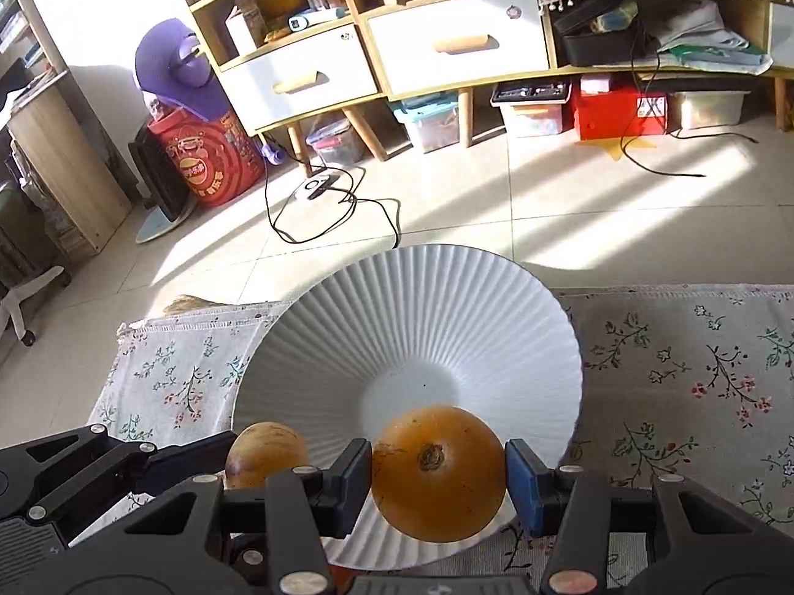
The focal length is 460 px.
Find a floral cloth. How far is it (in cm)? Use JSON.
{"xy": [786, 399], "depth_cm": 21.7}
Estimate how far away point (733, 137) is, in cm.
87.4
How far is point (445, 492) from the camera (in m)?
0.130
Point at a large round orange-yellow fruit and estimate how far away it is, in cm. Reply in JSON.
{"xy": [439, 463], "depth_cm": 13.2}
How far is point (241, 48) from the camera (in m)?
0.844
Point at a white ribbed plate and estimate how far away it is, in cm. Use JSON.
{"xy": [412, 327], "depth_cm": 30.2}
